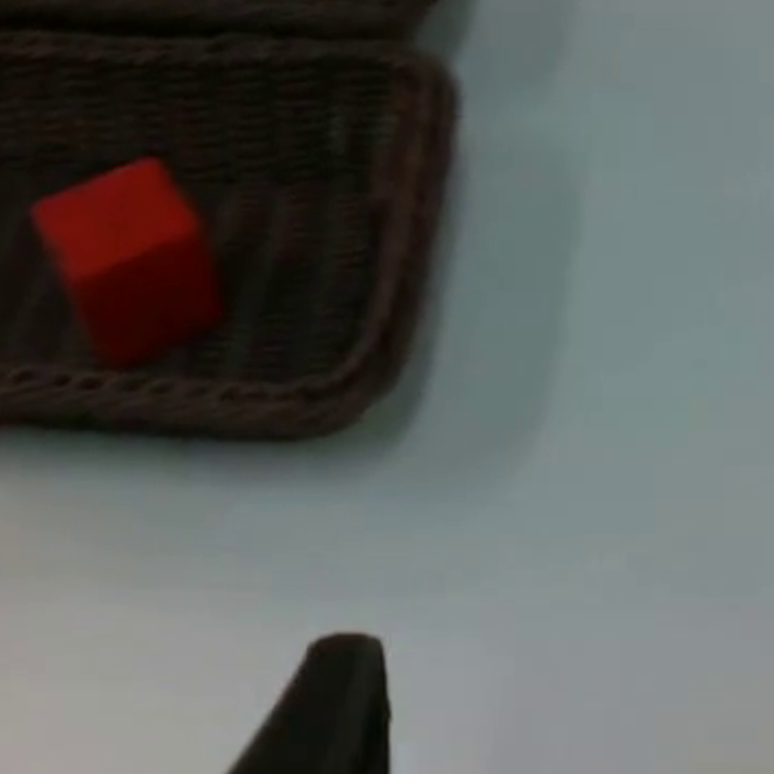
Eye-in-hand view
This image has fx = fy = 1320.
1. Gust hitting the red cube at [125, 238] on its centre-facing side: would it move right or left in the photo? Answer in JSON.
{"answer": "left"}
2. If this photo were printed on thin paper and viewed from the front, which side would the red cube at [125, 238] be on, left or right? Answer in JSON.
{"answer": "left"}
